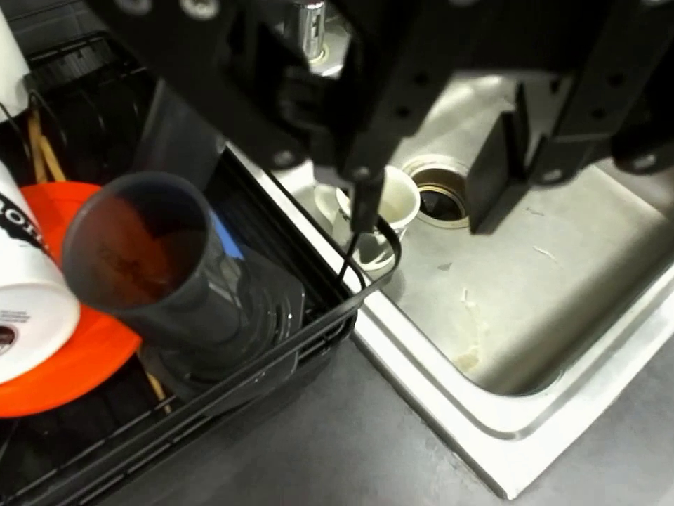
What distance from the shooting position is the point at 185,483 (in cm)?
37.0

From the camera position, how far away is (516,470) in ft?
1.217

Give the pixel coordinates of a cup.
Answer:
(401, 195)

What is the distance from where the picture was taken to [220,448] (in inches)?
15.03

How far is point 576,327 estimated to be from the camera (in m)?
0.501

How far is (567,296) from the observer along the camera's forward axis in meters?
0.518
